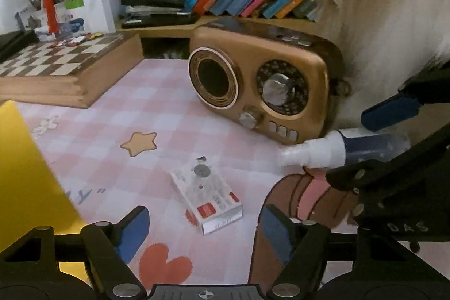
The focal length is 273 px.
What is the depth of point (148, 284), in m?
0.146
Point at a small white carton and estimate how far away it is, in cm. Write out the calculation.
Position in the image: (206, 196)
Endpoints: (187, 206), (226, 182)
Size in the image = √((226 - 187)² + (206 - 182)²) = 46 px
Actual size ≈ 3.1 cm
Distance = focal length × actual size / size in the image = 273 × 3.1 / 46 = 18.4 cm
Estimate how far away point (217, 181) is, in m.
0.187
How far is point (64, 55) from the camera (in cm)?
33.4
